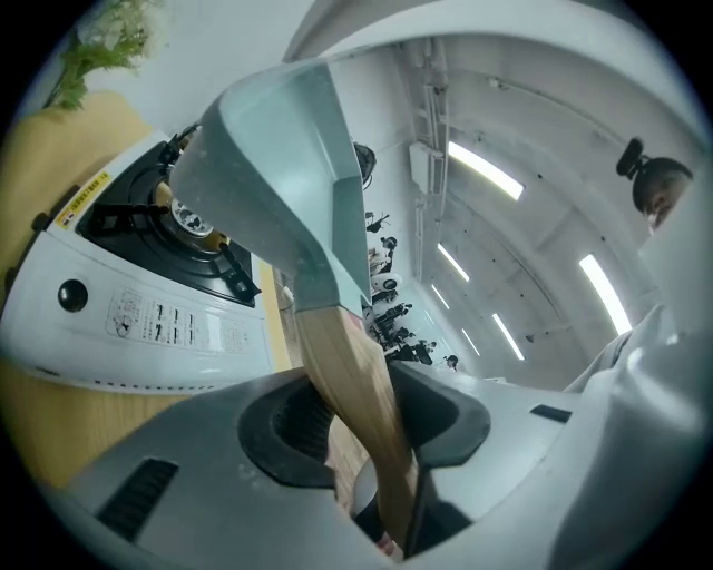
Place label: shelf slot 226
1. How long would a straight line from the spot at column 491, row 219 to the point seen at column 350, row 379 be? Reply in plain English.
Approximately 3.70 m.
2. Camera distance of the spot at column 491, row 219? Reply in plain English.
The camera is 2.53 m from the spot at column 491, row 219.
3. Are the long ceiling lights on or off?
The ceiling lights are on.
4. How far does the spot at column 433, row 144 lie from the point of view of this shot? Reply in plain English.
About 2.27 m.
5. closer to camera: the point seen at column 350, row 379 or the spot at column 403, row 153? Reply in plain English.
Closer: the point seen at column 350, row 379
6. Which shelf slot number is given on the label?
The label gives shelf slot 226.
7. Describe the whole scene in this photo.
A gripper holds a wooden-handled utensil with a pale blue-green scoop-shaped head, next to a white and black portable stove on a wooden surface. Behind it is a large white room with long ceiling lights, dark equipment and people in the distance. A plant with pale flowers is in the upper left corner.
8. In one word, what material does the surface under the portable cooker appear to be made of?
Wood
